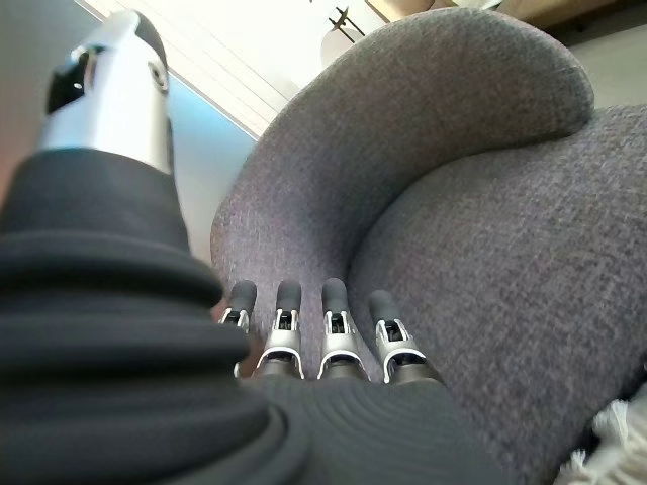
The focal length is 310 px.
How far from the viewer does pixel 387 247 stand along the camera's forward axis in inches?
29.39

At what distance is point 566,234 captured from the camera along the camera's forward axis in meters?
0.42

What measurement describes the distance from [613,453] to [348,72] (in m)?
0.79

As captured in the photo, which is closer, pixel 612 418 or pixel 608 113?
pixel 612 418

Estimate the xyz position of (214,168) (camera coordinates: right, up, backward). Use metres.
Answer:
(-0.265, 0.163, -0.962)

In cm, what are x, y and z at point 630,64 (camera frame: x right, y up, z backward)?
(109.4, 52.2, -106.2)

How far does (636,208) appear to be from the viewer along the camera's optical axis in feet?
1.26

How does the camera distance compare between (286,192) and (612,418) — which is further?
(286,192)

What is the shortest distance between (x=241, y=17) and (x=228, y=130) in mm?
1012

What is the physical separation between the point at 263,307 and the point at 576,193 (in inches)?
19.85

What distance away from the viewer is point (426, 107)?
0.70 m

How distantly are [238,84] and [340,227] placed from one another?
1184mm

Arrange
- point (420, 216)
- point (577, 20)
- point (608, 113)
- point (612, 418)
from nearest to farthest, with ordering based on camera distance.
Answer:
1. point (612, 418)
2. point (608, 113)
3. point (420, 216)
4. point (577, 20)

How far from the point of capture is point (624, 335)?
34.0 cm

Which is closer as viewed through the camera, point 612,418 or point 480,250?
point 612,418

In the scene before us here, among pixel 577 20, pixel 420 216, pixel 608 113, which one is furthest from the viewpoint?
pixel 577 20

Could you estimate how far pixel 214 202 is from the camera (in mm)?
988

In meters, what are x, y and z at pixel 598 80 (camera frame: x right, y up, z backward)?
(1.053, 0.498, -1.137)

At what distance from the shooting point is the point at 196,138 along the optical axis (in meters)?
0.93

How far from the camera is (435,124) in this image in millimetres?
715

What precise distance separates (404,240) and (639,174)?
373mm

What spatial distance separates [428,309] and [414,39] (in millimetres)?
515

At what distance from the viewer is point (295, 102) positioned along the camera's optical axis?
89.0 centimetres
